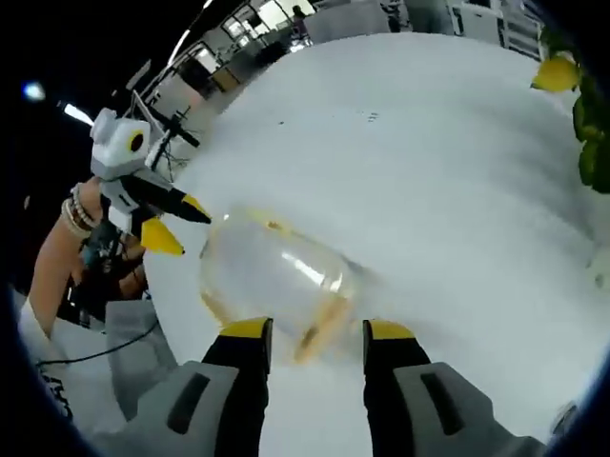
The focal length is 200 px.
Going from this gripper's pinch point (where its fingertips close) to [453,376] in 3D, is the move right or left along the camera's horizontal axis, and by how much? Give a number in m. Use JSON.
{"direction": "right", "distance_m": 0.038}

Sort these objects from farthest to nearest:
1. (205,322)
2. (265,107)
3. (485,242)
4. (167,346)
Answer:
(265,107) → (167,346) → (205,322) → (485,242)

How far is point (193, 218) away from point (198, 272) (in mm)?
185

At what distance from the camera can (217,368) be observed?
52 millimetres

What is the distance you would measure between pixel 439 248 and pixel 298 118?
35.9 centimetres

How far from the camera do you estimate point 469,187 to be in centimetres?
17.4

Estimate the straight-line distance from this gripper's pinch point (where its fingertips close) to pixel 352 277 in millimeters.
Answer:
85

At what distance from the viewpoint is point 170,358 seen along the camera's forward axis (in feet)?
1.041

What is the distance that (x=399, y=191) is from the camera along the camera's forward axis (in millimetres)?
215

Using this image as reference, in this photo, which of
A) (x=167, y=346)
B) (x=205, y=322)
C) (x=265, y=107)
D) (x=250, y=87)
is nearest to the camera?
(x=205, y=322)

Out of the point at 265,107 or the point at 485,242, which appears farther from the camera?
the point at 265,107

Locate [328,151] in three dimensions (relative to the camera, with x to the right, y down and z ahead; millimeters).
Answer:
(24, -123, 293)

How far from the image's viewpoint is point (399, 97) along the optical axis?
0.270 m

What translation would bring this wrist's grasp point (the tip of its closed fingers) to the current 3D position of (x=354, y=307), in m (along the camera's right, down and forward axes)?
(0.031, 0.023, 0.066)

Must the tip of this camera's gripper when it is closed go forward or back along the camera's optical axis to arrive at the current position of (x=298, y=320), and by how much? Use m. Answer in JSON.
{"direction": "forward", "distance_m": 0.087}

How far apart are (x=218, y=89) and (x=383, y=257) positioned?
6478mm

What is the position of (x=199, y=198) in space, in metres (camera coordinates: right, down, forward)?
(-0.293, -0.086, 0.460)

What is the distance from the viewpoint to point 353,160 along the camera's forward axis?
0.265 m

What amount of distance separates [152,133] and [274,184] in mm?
777

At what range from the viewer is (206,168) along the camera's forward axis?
51.5 centimetres

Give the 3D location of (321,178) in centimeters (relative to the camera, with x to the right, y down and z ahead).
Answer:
(1.3, -7.5, 27.9)

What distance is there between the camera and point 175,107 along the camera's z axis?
12.863ft

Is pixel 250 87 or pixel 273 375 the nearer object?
pixel 273 375

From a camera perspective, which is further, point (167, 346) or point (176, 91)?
point (176, 91)

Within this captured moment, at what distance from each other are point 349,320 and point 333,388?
3.21 inches

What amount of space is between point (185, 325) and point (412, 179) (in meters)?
0.464

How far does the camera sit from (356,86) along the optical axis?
337mm
